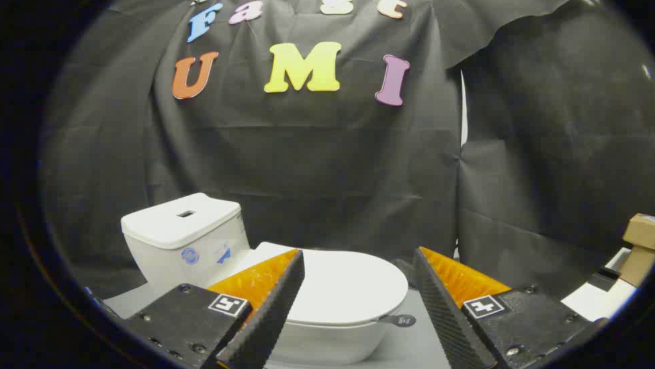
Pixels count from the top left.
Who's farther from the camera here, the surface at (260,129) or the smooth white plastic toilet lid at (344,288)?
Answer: The more distant is the surface at (260,129).
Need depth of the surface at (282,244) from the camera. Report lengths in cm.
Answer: The surface at (282,244) sits about 122.6 cm away.
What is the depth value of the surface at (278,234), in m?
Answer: Roughly 1.208 m from the viewpoint.
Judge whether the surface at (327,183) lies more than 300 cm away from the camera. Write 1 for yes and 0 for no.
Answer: 0
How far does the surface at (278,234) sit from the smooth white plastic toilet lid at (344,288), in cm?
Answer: Best guess: 81.4 cm.
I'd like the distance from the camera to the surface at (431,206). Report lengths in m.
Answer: Approximately 1.035 m.
